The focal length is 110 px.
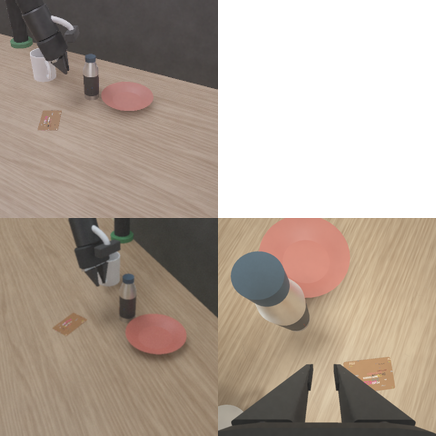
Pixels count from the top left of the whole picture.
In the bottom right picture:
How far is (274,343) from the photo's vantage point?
187 millimetres

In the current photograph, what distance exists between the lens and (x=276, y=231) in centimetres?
19.4

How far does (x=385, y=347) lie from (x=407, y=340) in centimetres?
4.4

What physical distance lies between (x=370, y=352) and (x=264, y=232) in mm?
301

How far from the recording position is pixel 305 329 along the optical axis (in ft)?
0.640

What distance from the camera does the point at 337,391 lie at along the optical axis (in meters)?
0.187

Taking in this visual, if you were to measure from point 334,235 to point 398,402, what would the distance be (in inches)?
12.52

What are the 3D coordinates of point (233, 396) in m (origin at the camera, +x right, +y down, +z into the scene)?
(-0.149, 0.111, 0.171)

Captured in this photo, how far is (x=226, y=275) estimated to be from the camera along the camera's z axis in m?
0.193

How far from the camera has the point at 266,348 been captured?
185mm

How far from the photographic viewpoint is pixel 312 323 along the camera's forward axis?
0.197 meters

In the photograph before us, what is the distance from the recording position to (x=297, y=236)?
8.17 inches

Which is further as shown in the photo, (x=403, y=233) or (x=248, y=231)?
(x=403, y=233)

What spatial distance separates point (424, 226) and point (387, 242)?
9.4cm

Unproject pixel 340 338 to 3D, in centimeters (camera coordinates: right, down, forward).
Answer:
(2.4, 2.1, 19.9)
